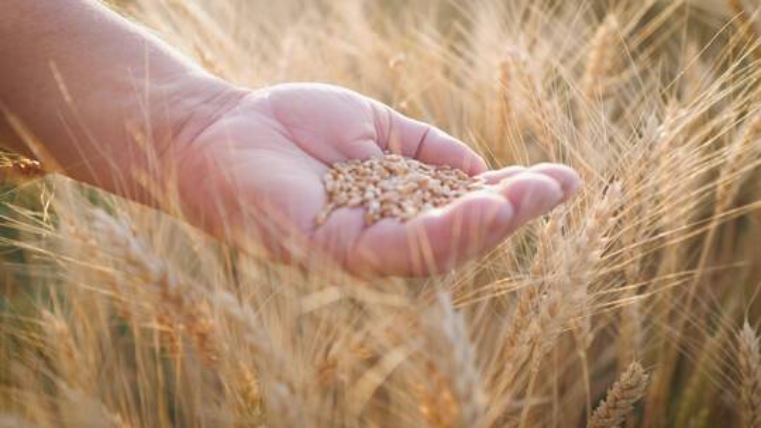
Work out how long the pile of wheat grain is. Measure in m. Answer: 0.068m
